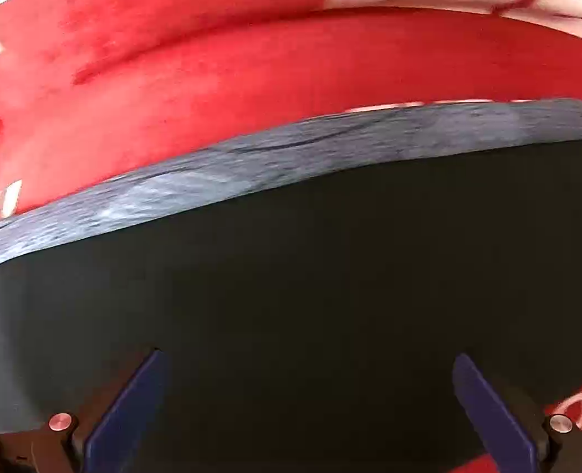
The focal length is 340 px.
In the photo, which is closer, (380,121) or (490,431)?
(490,431)

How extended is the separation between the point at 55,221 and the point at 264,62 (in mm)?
151

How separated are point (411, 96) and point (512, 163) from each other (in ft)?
0.24

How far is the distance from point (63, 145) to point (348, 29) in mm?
192

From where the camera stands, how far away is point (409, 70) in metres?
0.17

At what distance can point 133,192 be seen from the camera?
16.4 cm

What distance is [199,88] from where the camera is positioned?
0.570 feet

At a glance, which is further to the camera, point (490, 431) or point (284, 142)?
point (284, 142)

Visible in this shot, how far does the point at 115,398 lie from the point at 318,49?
0.625 feet

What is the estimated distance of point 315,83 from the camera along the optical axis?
0.558ft

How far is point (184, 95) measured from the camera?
0.569 feet

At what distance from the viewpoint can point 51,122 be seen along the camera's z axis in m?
0.18

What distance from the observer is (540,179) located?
16.4 cm

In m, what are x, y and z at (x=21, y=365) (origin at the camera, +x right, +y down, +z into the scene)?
(-0.156, 0.072, 0.140)

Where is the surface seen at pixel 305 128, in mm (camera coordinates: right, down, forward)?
(7, -55, 167)

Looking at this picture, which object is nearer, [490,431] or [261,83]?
[490,431]

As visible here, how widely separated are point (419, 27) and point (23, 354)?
0.31 m

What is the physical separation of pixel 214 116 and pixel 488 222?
0.506ft

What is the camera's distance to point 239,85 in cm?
17.2

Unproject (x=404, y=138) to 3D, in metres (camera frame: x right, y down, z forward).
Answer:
(0.059, -0.052, 0.166)

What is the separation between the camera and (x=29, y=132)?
7.07 inches
